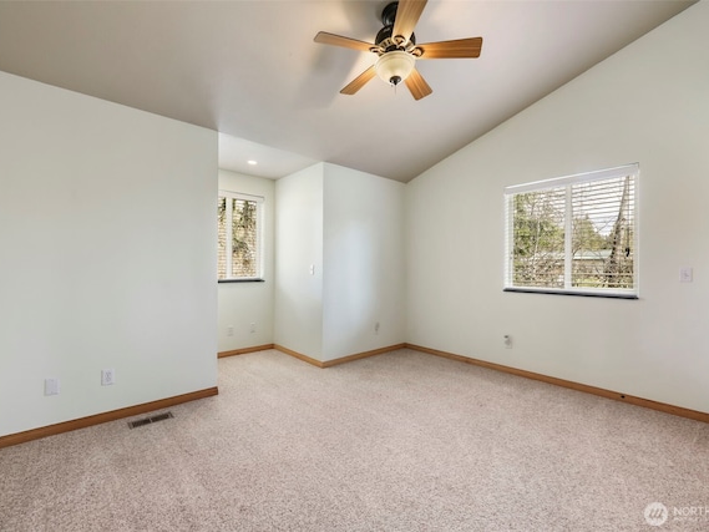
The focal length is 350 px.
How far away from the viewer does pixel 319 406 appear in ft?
9.92

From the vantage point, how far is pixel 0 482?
197 centimetres

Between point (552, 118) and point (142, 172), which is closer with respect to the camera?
point (142, 172)

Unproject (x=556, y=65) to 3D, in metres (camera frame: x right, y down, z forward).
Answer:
(1.86, -1.85, 3.18)

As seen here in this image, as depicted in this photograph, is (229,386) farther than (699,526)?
Yes

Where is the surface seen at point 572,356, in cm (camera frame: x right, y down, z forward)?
(216, 90, 342)

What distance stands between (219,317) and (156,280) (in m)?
1.70

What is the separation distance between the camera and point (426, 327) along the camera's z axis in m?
4.79

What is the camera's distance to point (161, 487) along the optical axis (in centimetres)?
193

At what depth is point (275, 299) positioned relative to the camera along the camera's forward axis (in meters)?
5.02

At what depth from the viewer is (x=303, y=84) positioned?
2.86m

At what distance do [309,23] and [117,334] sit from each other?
8.88 feet

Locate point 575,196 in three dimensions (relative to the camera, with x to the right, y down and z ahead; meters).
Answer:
(2.22, -0.70, 3.47)

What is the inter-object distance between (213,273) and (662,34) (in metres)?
4.44

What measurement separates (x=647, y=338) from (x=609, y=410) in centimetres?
72

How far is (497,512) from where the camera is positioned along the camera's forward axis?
1.72 meters

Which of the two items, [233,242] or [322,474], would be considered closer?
[322,474]

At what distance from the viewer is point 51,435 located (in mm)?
2488

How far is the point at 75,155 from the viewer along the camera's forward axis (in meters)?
2.60

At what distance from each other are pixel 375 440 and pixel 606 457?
4.83ft

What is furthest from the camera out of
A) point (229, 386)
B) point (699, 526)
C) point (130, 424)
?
point (229, 386)

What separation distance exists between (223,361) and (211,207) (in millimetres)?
2077

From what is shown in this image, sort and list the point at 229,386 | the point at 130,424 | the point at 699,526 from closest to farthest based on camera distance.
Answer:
the point at 699,526
the point at 130,424
the point at 229,386
